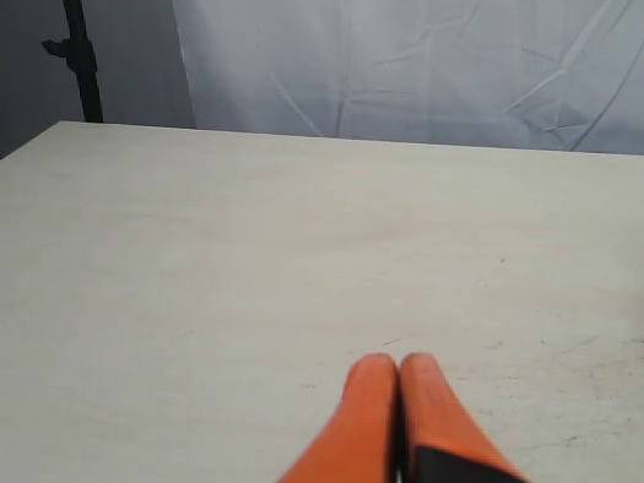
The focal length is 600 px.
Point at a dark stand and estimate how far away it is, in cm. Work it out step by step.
Position in the image: (79, 48)
Endpoints: (52, 55), (92, 45)
Size in pixels = sqrt((92 - 52)^2 + (55 - 45)^2) = 41 px
Actual size: about 4.9 cm
Depth = focal length * actual size / size in pixels = 600 * 4.9 / 41 = 71.7 cm
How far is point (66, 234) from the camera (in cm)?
50.5
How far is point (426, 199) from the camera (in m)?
0.586
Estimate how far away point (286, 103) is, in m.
0.770
